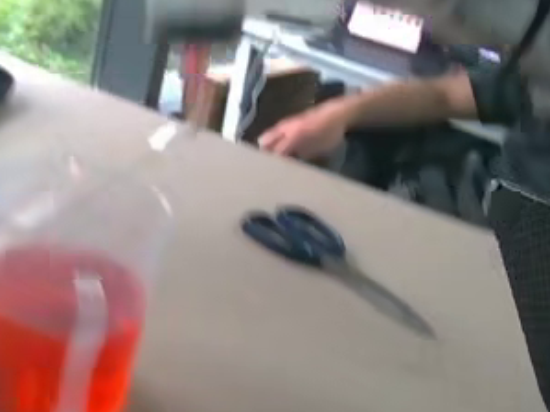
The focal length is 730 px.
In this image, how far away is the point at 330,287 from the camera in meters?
0.527

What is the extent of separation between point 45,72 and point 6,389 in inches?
21.43

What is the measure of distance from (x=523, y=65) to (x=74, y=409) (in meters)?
0.269

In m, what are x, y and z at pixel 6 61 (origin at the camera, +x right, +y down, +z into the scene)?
(-0.300, -0.162, 0.786)

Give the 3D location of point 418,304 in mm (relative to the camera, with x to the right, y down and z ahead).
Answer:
(101, 70, 539)

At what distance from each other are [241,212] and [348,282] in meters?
0.111

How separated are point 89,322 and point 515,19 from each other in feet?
0.775

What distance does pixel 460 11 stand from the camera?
34.1cm

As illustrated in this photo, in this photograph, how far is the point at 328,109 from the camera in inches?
38.88

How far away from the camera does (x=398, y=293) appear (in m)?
0.546

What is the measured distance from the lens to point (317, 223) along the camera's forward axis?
0.606 m

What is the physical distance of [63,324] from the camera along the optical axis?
31.3cm

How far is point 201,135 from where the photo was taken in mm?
759

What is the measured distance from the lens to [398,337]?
490 mm

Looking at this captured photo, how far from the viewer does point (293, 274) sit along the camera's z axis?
0.529 m

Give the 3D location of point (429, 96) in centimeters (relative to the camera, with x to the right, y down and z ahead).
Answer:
(21.6, -15.3, 105.1)

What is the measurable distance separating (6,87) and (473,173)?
633 millimetres
